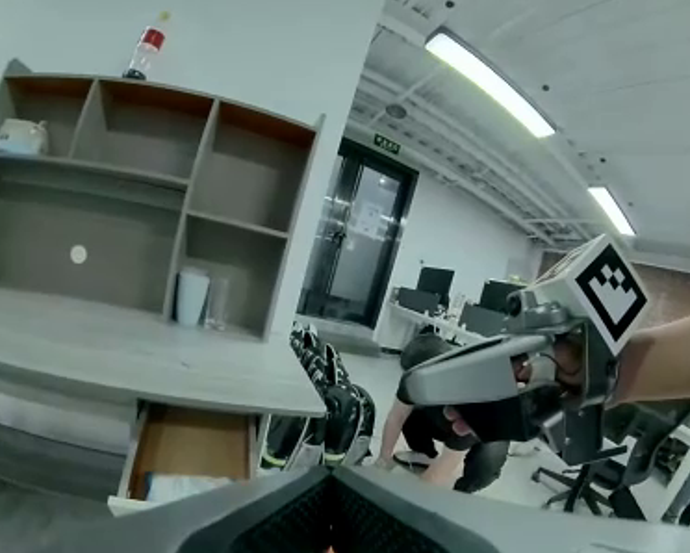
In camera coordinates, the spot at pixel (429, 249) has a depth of 4.1 meters.
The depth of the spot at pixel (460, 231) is 4.3 meters.
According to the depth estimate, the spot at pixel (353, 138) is 3.6 meters from the camera.
